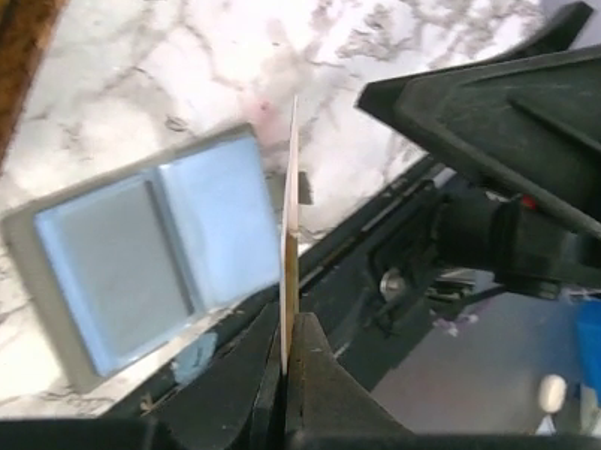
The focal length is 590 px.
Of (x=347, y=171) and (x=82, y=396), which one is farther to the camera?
(x=347, y=171)

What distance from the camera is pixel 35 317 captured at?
296mm

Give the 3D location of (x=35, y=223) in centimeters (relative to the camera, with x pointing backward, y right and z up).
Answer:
(-28.6, -12.9, 0.1)

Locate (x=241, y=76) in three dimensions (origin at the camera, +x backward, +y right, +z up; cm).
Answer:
(-37.2, -3.7, 9.2)

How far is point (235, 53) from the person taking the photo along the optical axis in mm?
367

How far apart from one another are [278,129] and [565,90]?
230 mm

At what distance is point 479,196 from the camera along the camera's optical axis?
22.06 inches

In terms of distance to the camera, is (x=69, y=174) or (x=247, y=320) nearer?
(x=69, y=174)

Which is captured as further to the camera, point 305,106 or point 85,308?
point 305,106

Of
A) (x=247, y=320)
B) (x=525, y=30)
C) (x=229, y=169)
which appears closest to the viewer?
(x=229, y=169)

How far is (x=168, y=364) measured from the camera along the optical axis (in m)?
0.371

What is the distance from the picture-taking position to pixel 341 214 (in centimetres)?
45.0

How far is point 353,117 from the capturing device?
17.65 inches

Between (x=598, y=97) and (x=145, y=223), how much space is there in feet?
0.748

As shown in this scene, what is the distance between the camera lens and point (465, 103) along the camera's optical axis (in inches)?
7.59

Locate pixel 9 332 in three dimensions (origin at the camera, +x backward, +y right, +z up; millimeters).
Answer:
(-288, -144, -53)

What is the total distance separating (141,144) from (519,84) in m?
0.210

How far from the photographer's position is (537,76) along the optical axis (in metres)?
0.191

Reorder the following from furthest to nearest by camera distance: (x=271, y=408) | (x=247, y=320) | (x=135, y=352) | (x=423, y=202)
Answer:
(x=423, y=202)
(x=247, y=320)
(x=135, y=352)
(x=271, y=408)

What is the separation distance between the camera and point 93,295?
306 millimetres

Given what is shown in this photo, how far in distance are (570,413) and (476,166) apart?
2.417ft

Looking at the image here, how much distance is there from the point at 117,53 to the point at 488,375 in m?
0.515

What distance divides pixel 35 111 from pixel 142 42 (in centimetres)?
7.1
